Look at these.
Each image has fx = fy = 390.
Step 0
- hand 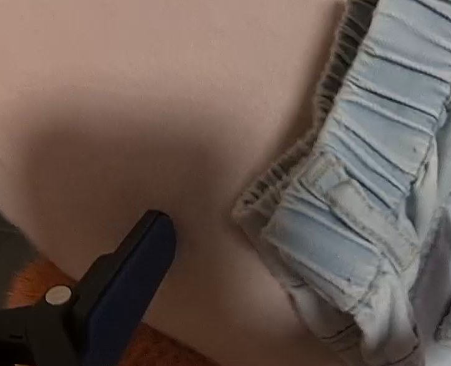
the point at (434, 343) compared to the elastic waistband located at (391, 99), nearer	The elastic waistband located at (391, 99).
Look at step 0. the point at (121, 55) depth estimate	0.125 m.
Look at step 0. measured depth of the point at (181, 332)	0.115 m.
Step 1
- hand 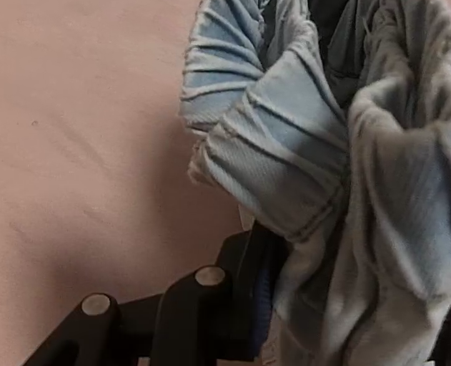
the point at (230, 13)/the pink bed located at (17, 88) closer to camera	The point at (230, 13).
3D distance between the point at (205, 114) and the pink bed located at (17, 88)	0.180 m.
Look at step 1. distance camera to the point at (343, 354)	0.074 m.
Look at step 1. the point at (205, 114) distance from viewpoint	0.090 m.
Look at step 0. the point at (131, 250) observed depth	0.095 m.
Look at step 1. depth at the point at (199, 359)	0.063 m.
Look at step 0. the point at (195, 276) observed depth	0.118 m.
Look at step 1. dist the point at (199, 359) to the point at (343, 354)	0.031 m.
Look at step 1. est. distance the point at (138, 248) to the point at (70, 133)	0.075 m.
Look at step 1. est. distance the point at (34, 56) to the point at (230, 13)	0.185 m.
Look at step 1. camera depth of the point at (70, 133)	0.210 m.
